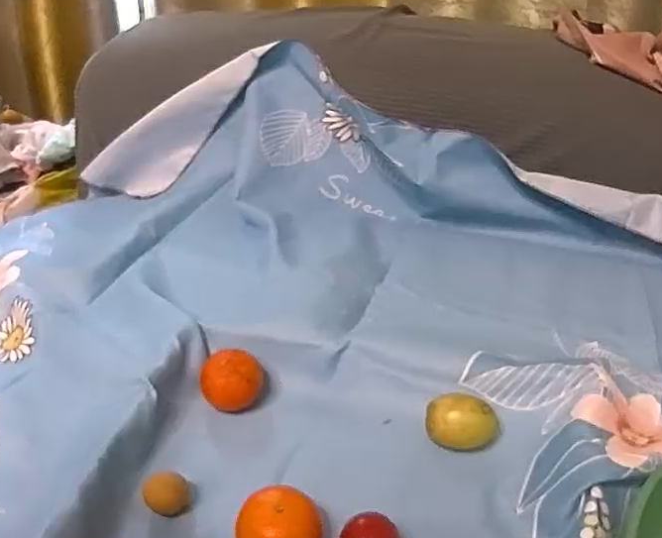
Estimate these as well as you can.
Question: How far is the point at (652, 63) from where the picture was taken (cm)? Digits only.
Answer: 63.5

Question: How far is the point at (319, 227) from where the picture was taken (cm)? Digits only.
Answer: 61.9

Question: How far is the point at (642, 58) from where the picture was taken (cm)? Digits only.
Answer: 63.9

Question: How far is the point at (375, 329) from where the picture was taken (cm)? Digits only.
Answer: 44.5

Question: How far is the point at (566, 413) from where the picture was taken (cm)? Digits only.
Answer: 36.5

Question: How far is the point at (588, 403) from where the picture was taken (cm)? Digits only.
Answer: 36.2

